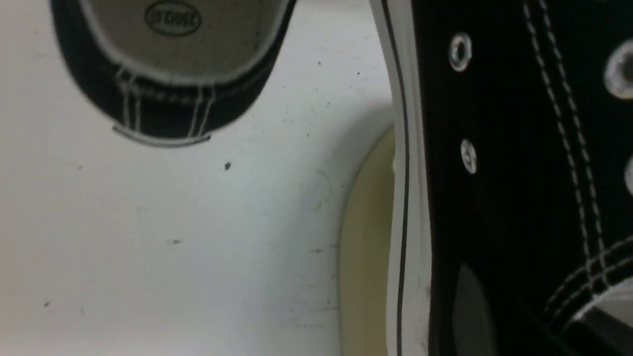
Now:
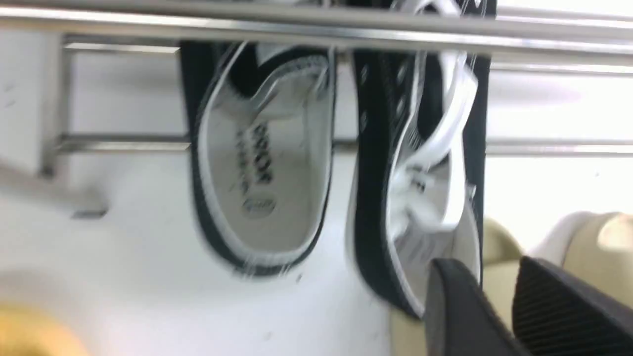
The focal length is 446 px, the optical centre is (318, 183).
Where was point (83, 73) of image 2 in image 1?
out of view
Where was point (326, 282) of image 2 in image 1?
[261, 171]
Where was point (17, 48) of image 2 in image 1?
out of view
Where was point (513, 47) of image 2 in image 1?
out of view
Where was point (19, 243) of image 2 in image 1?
out of view
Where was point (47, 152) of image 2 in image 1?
out of view
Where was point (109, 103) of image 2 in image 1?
out of view
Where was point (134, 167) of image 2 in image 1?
out of view
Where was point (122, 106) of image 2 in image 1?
out of view
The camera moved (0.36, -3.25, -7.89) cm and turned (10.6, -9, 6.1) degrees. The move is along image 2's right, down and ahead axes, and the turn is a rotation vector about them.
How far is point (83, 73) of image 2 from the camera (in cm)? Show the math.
In image 1: out of view, so can't triangulate
Depth ≈ 33.5 cm
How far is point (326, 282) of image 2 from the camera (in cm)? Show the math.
In image 1: (261, 171)
Lens distortion: small
Without the rotation = (261, 171) rotated by (-10.6, 9, -6.1) degrees = (335, 256)
Parallax in y = 256 - 282 = -26 px
Pixels from centre = 256 - 183 = 73 px
Depth = (focal length * move down - pixels from centre * move ahead) / parallax = (446 * (-3.25) - 73 * (-7.89)) / (-26) = (-1449.5 - (-575.97)) / (-26) = -873.53 / (-26) = 33.6 cm
